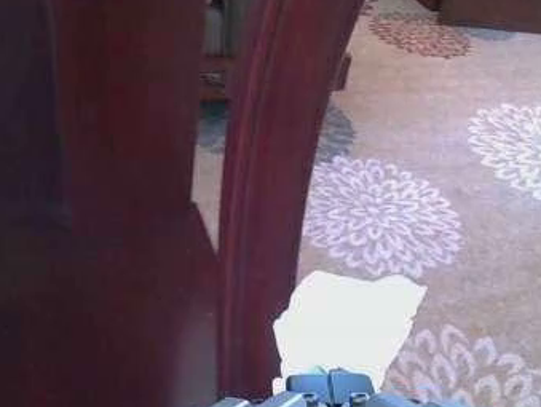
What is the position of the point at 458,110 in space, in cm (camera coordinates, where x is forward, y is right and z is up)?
(148.4, 44.9, 22.0)

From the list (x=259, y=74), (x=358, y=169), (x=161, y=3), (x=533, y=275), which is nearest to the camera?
(x=259, y=74)

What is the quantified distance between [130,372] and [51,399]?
0.294ft

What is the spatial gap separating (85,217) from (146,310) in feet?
0.57

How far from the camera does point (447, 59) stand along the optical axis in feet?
5.62

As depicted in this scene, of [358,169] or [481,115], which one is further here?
[481,115]

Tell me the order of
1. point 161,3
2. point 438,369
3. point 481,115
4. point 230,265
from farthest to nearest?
point 481,115 > point 438,369 > point 161,3 > point 230,265

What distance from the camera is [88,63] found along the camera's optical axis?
77.1 centimetres

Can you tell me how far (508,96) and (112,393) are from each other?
1.27 metres

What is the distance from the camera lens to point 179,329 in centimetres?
78.8

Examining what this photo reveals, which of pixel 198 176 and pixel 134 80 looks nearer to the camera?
pixel 134 80

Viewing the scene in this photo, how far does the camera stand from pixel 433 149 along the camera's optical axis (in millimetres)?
1338

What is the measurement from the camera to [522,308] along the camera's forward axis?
3.248ft

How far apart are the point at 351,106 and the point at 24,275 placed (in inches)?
34.16

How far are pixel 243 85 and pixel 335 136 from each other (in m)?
0.90

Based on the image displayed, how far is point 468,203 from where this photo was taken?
1199 mm

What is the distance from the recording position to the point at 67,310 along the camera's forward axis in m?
0.78

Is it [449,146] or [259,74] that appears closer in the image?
[259,74]

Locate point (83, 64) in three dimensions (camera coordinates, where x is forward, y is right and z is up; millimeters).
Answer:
(770, -224, 166)

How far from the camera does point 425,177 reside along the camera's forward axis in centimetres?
124.6

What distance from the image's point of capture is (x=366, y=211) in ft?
3.73

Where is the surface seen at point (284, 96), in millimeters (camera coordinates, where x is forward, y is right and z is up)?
(453, 11, 76)

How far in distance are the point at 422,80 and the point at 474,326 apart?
819 millimetres
